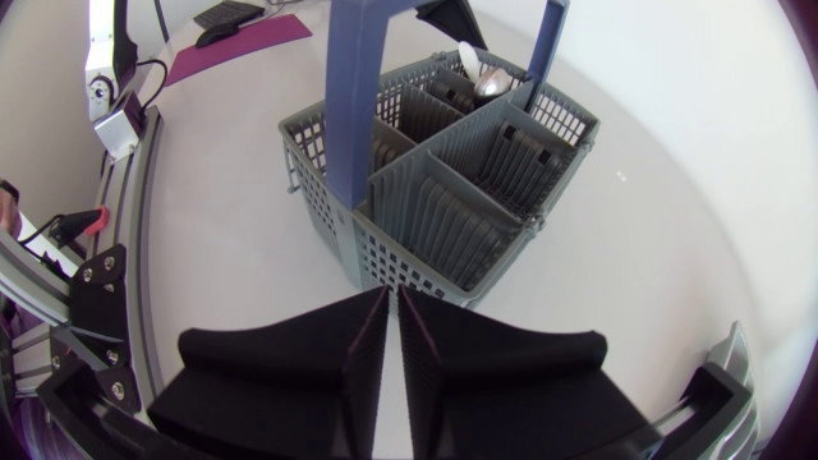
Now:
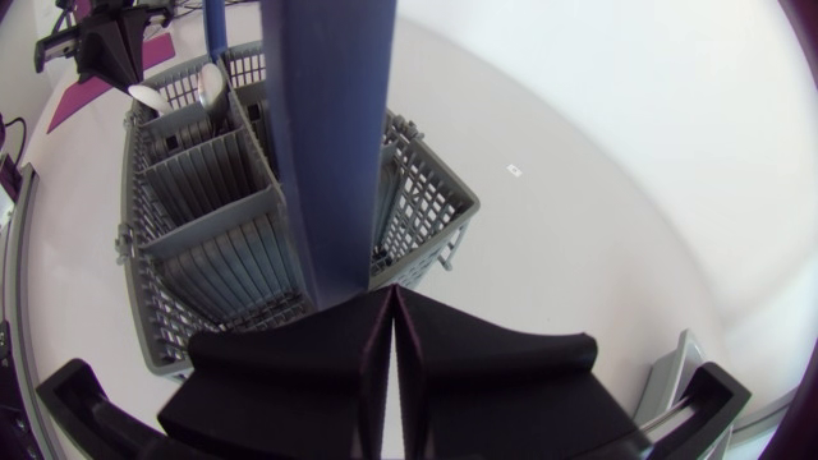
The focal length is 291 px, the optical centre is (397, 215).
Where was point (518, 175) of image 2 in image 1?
[623, 180]
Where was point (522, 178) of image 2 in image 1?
[626, 183]
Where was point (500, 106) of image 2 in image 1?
[607, 123]
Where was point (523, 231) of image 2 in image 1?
[629, 223]
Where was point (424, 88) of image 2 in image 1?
hidden
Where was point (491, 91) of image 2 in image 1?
[599, 109]
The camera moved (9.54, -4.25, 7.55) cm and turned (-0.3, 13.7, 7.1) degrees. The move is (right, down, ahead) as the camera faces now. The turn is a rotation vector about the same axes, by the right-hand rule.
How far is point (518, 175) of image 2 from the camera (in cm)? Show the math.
Match in image 1: (623, 180)
Lens distortion: too large to triangulate
Depth: about 33.6 cm
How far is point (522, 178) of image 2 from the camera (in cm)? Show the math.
Match in image 1: (626, 183)
Lens distortion: too large to triangulate
Depth: about 33.5 cm
